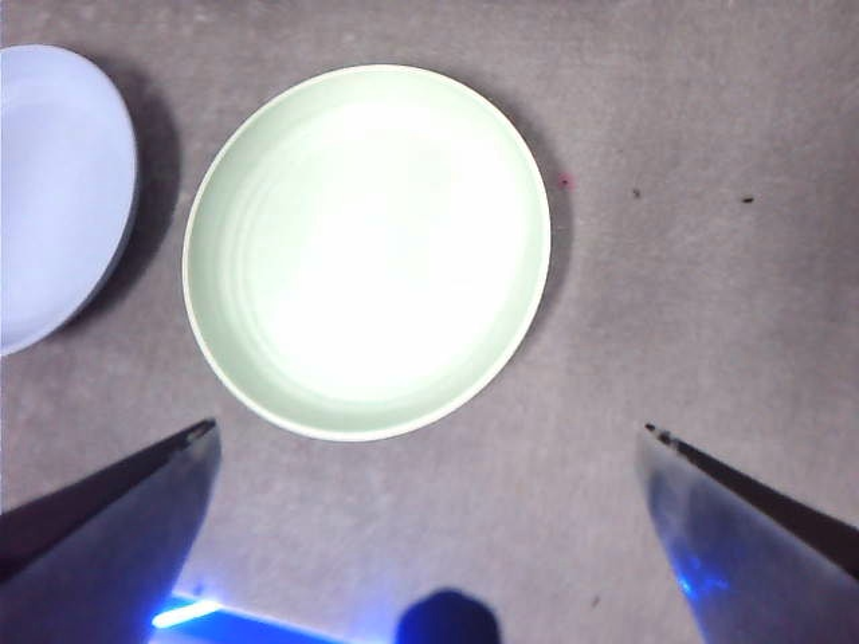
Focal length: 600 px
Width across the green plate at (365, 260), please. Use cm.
20
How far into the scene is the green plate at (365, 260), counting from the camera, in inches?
13
